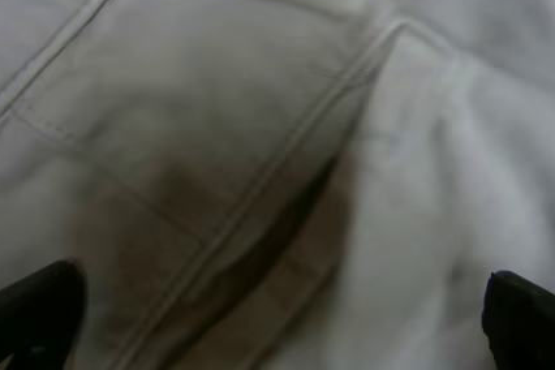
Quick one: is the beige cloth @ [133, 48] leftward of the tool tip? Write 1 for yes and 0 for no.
1
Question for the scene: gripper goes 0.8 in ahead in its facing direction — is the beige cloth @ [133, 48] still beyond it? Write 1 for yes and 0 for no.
1
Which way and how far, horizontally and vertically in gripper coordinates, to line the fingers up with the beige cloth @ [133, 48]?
1.5 in to the left; 1.7 in up
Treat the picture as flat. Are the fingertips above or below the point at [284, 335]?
above
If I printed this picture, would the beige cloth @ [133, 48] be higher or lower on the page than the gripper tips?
higher
